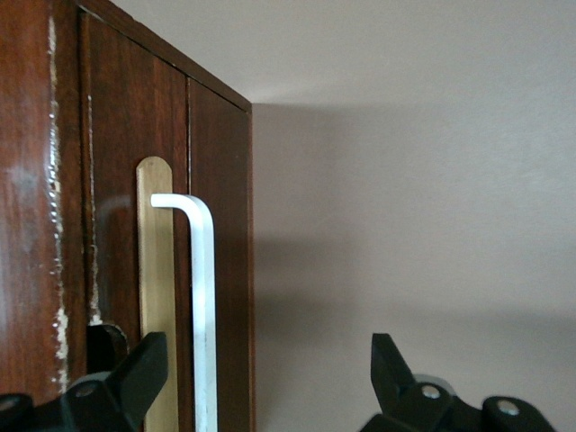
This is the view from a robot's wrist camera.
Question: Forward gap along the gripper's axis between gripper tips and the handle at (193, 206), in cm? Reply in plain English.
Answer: The approach depth from the fingertips to the handle at (193, 206) is about 2.6 centimetres.

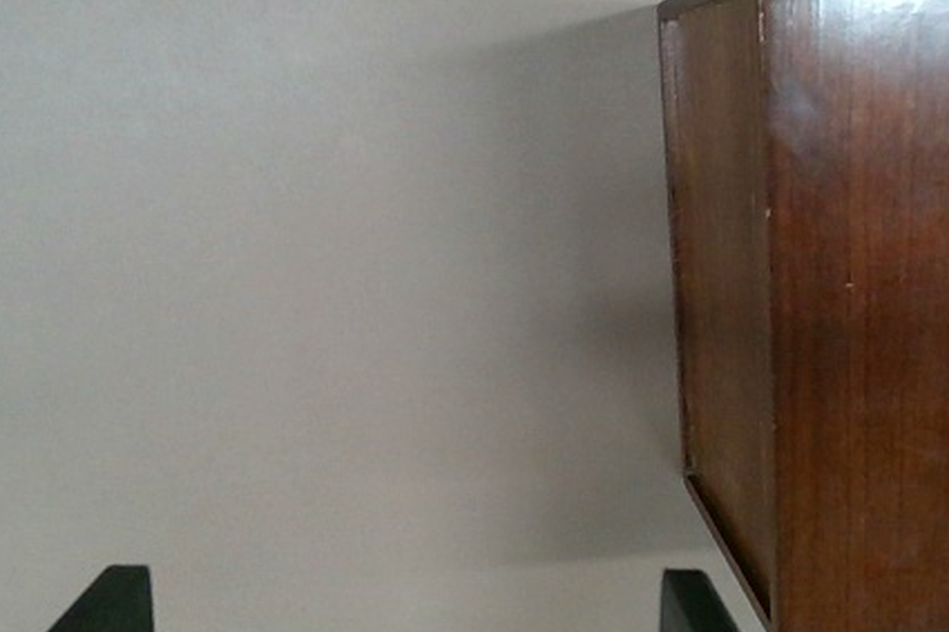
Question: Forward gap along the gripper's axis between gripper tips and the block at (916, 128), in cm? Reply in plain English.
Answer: The approach depth from the fingertips to the block at (916, 128) is about 23.5 centimetres.

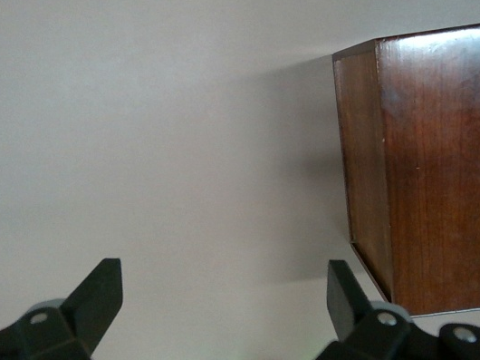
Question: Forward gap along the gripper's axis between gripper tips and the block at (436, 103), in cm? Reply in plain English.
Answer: The approach depth from the fingertips to the block at (436, 103) is about 23.6 centimetres.

